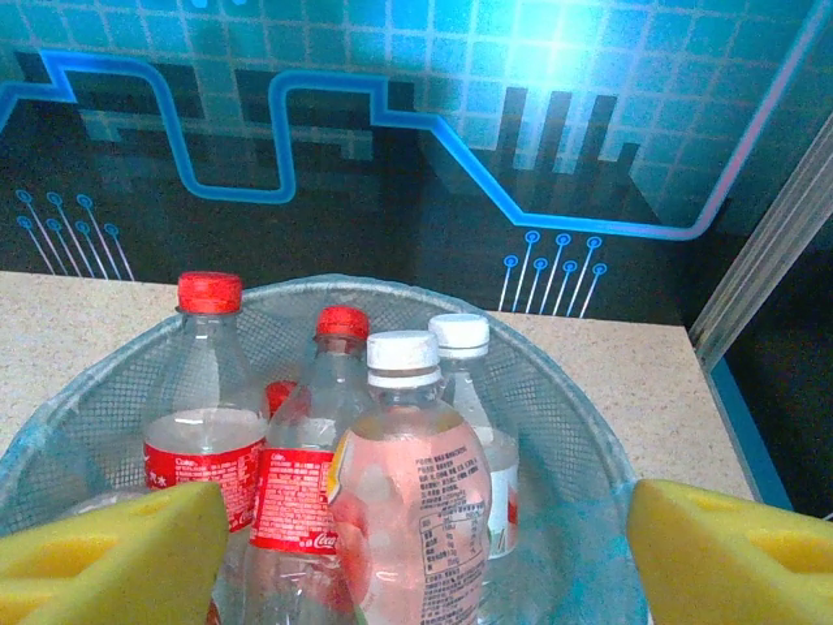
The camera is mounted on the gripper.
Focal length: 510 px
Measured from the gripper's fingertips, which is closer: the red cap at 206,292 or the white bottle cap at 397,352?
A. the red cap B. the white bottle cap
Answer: B
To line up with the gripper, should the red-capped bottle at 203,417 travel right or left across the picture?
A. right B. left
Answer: A
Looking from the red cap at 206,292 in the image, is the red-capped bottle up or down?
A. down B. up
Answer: A
